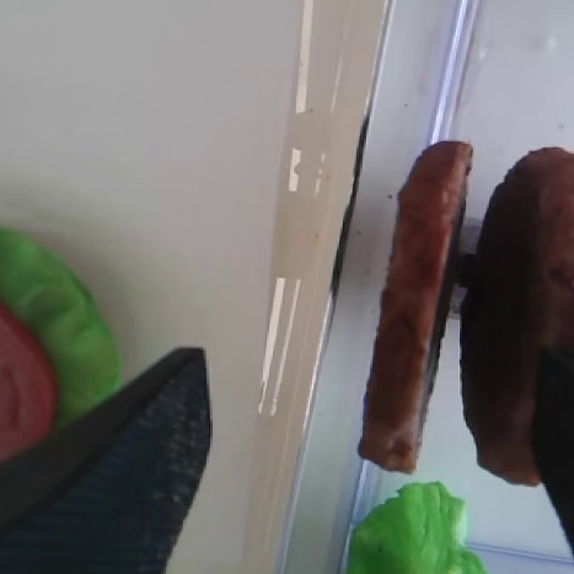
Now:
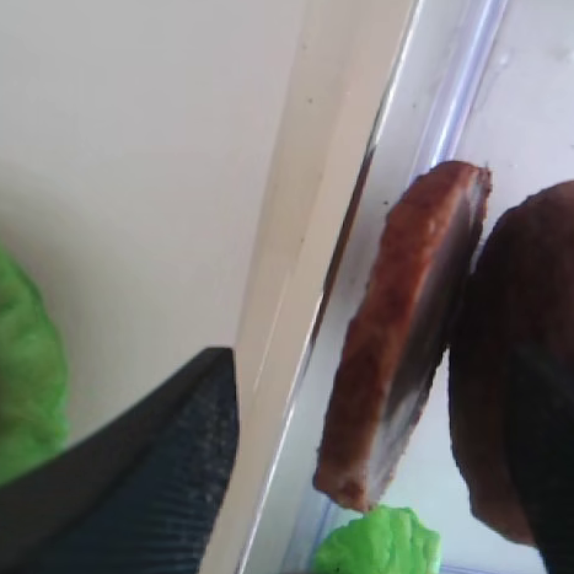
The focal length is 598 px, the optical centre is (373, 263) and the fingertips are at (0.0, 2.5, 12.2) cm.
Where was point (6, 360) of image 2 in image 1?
[69, 357]
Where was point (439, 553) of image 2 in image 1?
[463, 515]
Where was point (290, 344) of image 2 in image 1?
[312, 329]
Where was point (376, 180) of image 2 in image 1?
[376, 175]
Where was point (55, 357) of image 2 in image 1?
[109, 352]
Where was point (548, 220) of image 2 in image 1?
[520, 185]
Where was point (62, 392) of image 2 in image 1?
[115, 383]
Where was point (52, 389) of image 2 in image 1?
[107, 380]
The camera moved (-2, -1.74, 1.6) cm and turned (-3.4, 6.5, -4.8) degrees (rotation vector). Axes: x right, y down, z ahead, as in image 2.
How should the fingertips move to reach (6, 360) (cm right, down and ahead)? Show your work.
In image 1: (69, 357)
Lens distortion: small
With the camera's turn undone = (69, 357) rotated by (3.4, -6.5, 4.8) degrees = (-25, 296)
Disparity in y = 296 − 360 = -64 px
Pixels from centre = 296 − 263 = 33 px
Depth = (focal length × move down − pixels from centre × move ahead) / disparity = (598 × (-1.74) − 33 × 1.6) / (-64) = (-1040.52 − 52.8) / (-64) = -1093.32 / (-64) = 17.1 cm
Right of the camera = (x − centre x) × depth / focal length = (6 − 373) × 17.1 / 598 = -10.5 cm
Down from the camera = (y − centre y) × depth / focal length = (360 − 263) × 17.1 / 598 = 2.8 cm
From the fingertips = (right, down, depth) − fingertips = (-10.5, 2.8, 17.1) − (0.0, 2.5, 12.2) = (-10.5, 0.3, 4.9) cm
Between the fingers? no
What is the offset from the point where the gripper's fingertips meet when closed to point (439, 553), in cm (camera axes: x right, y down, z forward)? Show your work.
In image 1: (463, 515)
Lens distortion: small
With the camera's turn undone = (463, 515) rotated by (3.4, -6.5, 4.8) degrees = (374, 476)
Disparity in y = 476 − 553 = -77 px
Pixels from centre = 476 − 263 = 213 px
Depth = (focal length × move down − pixels from centre × move ahead) / disparity = (598 × (-1.74) − 213 × 1.6) / (-77) = (-1040.52 − 340.8) / (-77) = -1381.32 / (-77) = 17.9 cm
Right of the camera = (x − centre x) × depth / focal length = (439 − 373) × 17.9 / 598 = 2.0 cm
Down from the camera = (y − centre y) × depth / focal length = (553 − 263) × 17.9 / 598 = 8.7 cm
From the fingertips = (right, down, depth) − fingertips = (2.0, 8.7, 17.9) − (0.0, 2.5, 12.2) = (2.0, 6.2, 5.7) cm
Between the fingers? no
